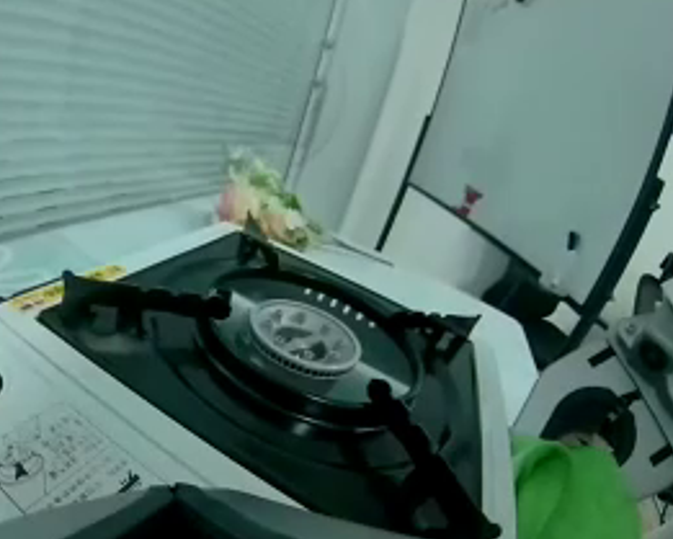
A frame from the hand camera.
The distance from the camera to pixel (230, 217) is 52.5 centimeters.
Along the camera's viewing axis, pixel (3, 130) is 28.5 centimeters out.
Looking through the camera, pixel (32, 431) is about 9.3 centimeters away.
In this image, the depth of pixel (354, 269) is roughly 58.7 centimeters.
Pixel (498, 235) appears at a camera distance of 151.6 centimeters.
